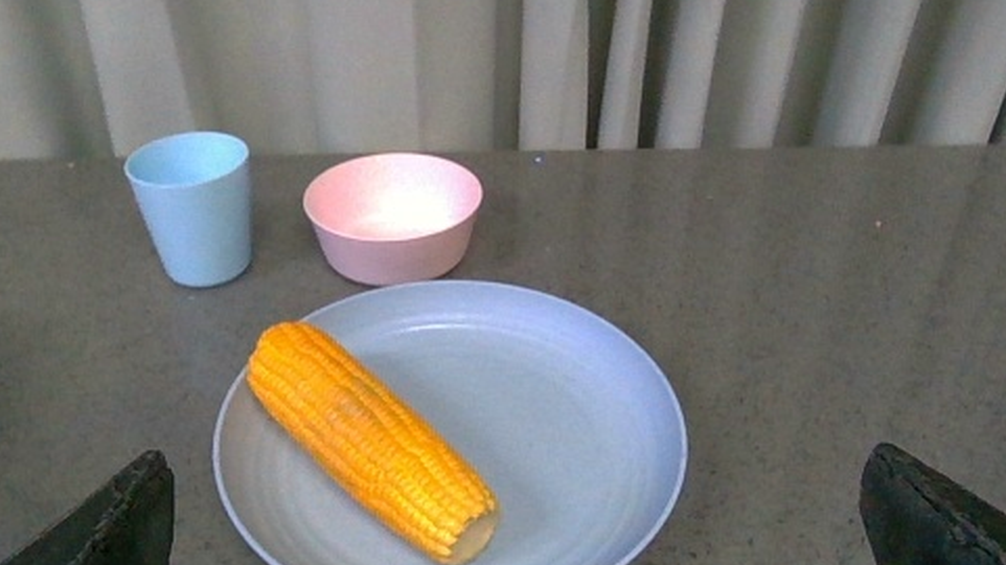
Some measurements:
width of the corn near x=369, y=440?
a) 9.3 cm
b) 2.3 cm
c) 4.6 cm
c) 4.6 cm
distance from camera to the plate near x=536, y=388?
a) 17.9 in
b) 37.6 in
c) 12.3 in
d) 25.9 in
a) 17.9 in
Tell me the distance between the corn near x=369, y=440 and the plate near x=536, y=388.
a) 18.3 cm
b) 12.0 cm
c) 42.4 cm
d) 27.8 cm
b) 12.0 cm
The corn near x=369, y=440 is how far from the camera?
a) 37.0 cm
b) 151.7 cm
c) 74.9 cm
a) 37.0 cm
